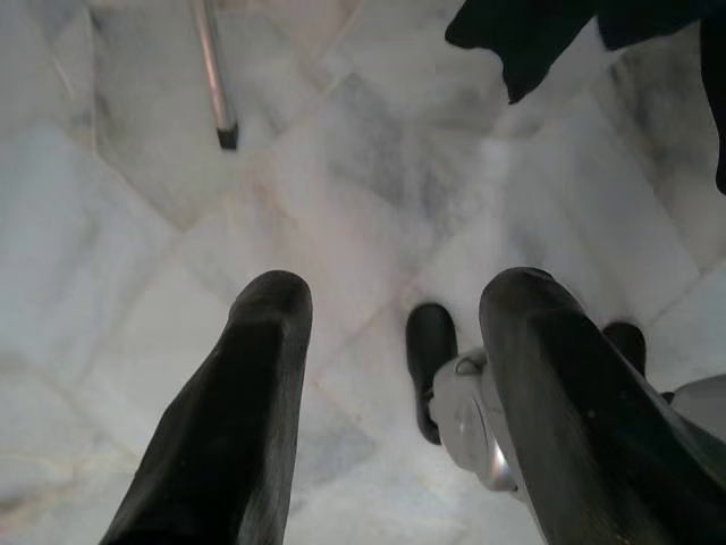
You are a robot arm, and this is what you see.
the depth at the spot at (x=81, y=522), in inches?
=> Around 25.5 inches
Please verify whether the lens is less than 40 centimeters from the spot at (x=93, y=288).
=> No
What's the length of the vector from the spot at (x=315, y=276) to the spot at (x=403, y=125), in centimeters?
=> Around 24.0 centimeters
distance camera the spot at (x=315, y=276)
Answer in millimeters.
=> Around 631 millimeters
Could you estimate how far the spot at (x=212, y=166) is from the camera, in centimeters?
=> Around 62.8 centimeters
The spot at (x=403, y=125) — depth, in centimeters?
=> Around 62.5 centimeters
